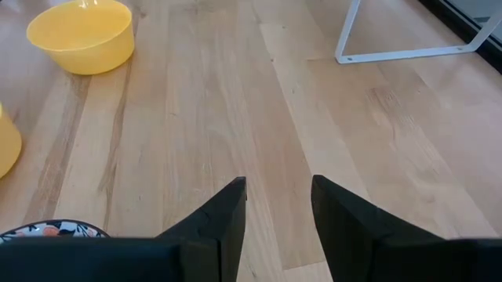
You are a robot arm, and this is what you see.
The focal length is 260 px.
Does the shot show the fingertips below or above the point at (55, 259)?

Above

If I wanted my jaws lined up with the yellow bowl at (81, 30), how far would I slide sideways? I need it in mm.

left: 255

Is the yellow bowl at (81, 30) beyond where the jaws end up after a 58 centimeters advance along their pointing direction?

No

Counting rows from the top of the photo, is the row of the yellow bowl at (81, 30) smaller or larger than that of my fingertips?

Smaller

